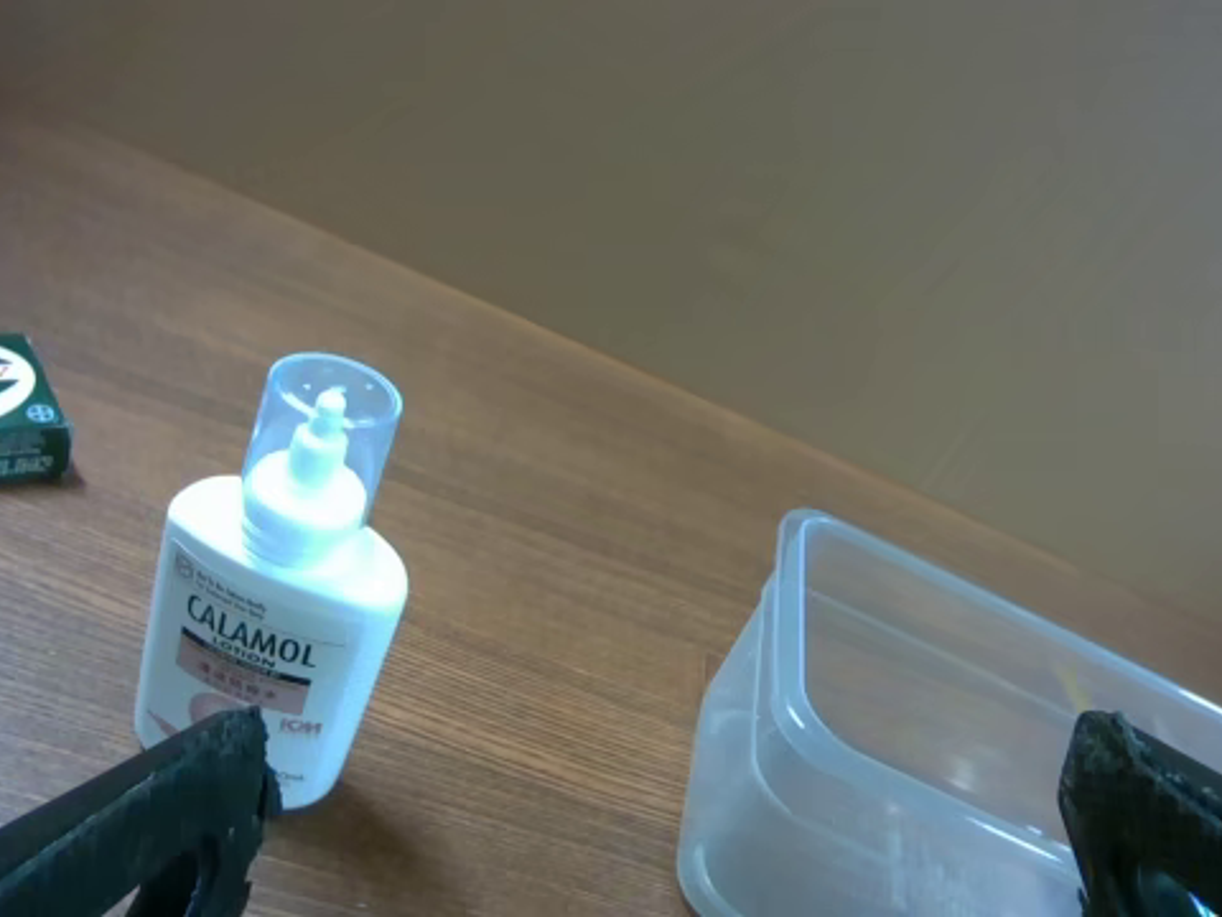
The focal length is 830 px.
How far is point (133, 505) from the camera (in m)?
0.312
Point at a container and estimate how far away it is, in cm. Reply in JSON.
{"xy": [899, 696], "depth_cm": 36.7}
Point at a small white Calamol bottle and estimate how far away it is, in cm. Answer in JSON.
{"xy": [281, 584], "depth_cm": 19.4}
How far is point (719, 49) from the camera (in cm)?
51.2
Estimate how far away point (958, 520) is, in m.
0.658
